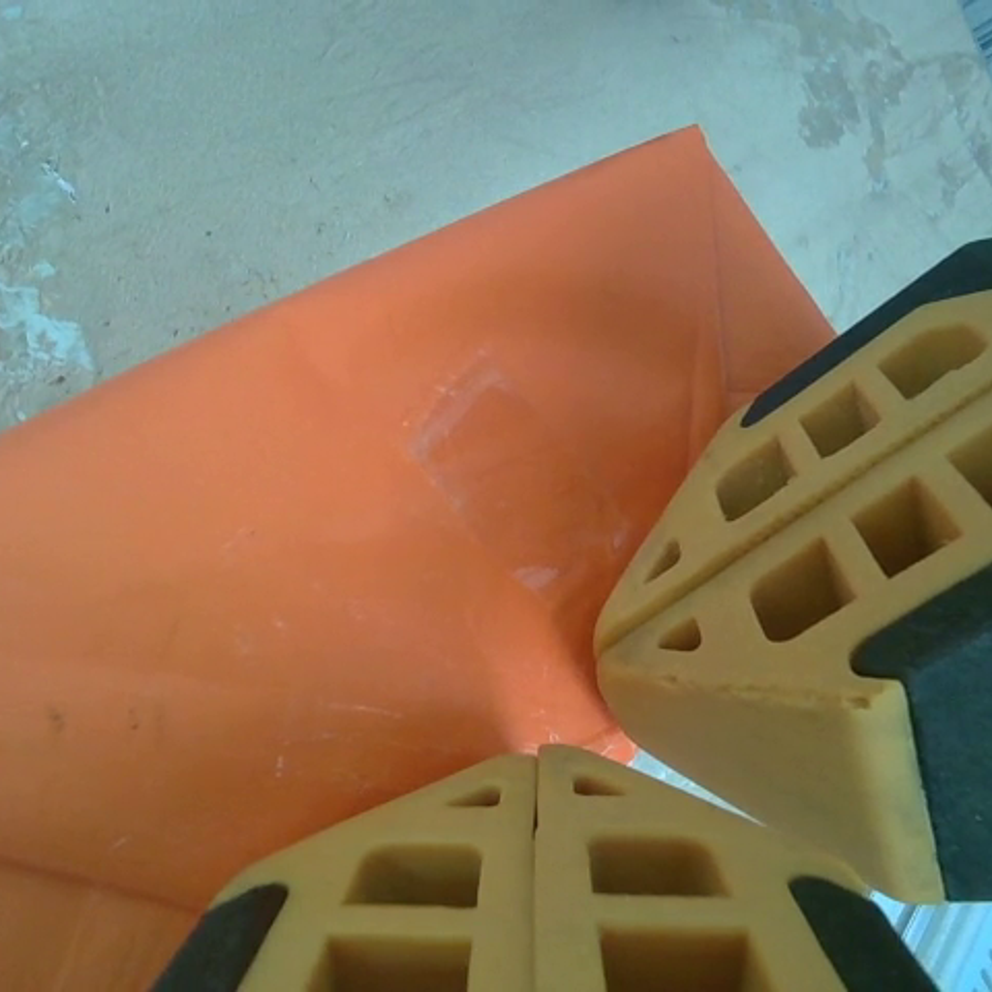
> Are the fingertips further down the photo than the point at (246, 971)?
No.
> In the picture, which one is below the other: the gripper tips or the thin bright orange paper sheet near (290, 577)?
In the picture, the gripper tips are below the thin bright orange paper sheet near (290, 577).
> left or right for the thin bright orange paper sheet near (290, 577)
Should be left.
